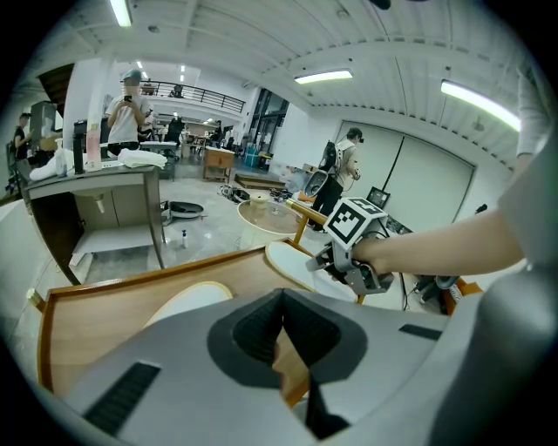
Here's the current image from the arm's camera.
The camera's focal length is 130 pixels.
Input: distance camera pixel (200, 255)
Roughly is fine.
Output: Looks like 1.0 m.
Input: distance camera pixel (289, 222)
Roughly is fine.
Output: Looks like 1.2 m.
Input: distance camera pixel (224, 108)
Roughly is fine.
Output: Looks like 4.3 m.
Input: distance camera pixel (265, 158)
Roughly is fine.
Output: Looks like 4.7 m.
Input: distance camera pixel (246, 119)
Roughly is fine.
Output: Looks like 4.9 m.
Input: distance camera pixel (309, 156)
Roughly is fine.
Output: Looks like 3.6 m.
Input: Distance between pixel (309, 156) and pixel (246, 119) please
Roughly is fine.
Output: roughly 3.8 m
